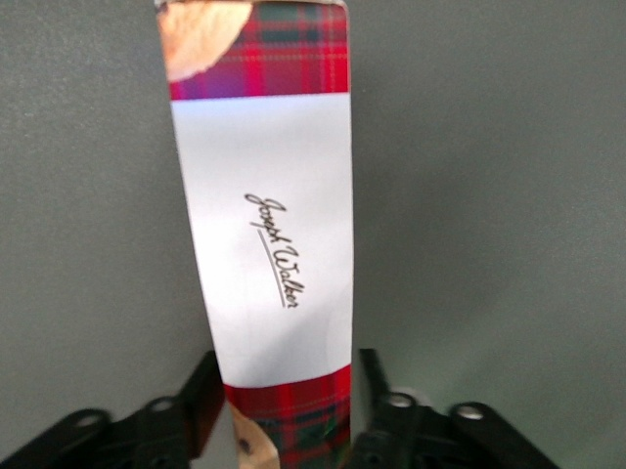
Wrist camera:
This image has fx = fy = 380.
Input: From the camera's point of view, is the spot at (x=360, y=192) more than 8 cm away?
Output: yep
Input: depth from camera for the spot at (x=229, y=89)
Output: 9.1 cm
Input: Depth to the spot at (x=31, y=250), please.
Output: 15.6 cm
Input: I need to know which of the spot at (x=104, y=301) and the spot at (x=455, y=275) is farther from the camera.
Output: the spot at (x=455, y=275)
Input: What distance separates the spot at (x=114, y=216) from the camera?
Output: 15.9 cm
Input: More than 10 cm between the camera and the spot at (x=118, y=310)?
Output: yep
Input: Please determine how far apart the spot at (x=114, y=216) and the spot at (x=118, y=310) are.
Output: 4.4 cm
